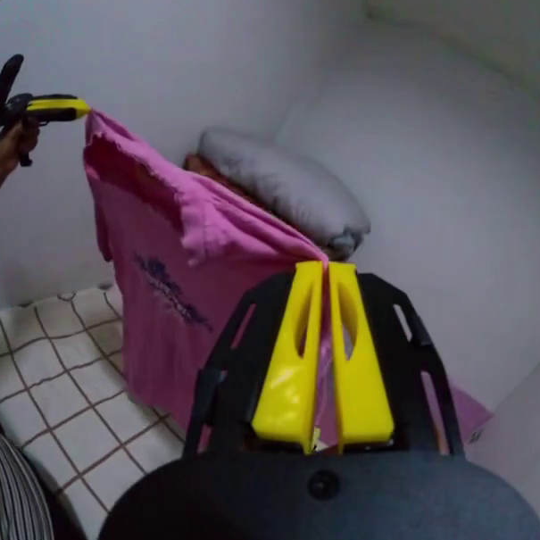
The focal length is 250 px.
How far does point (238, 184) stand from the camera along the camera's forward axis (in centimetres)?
93.7

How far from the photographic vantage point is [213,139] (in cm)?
97.8

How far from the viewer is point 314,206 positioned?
0.821m

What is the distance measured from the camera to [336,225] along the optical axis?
79.5 cm

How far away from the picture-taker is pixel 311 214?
81.4 cm

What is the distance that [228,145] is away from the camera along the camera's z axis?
95.9 cm
